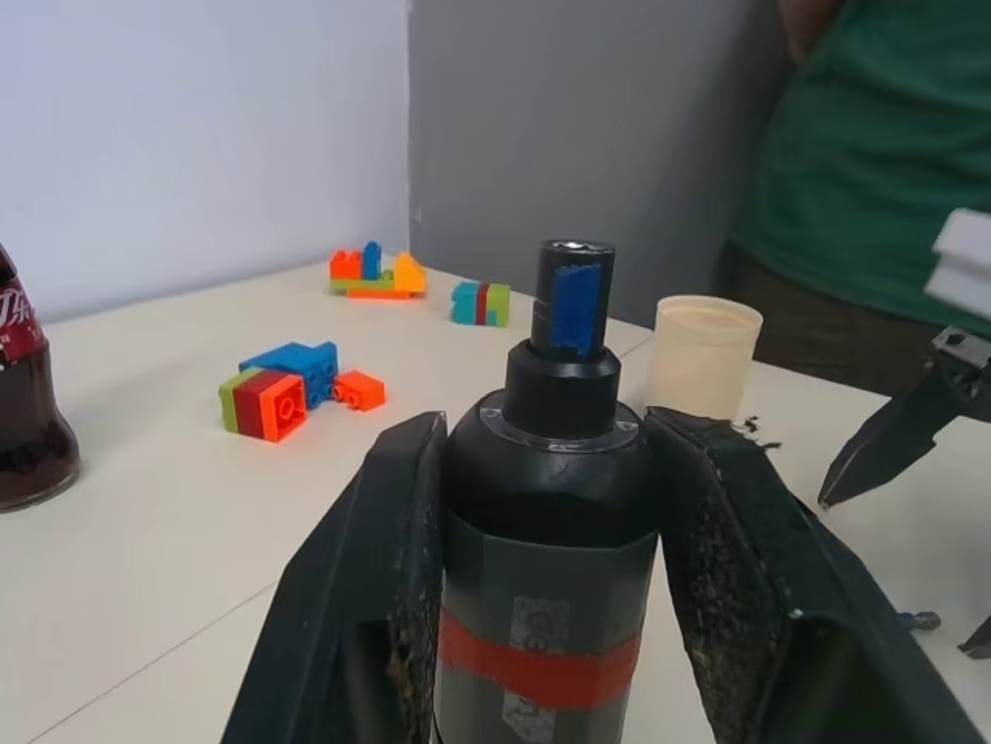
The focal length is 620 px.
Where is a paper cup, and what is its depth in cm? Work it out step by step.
Location: (692, 388)
Opposite edges: (655, 345), (749, 366)
Size in pixels = sqrt((749 - 655)**2 + (366 - 345)**2) = 96 px
Real size ~ 5.8 cm
Depth = focal length * real size / size in pixels = 620 * 5.8 / 96 = 37.5 cm
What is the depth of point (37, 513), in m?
0.311
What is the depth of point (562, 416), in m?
0.085
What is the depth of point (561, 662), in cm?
8.9
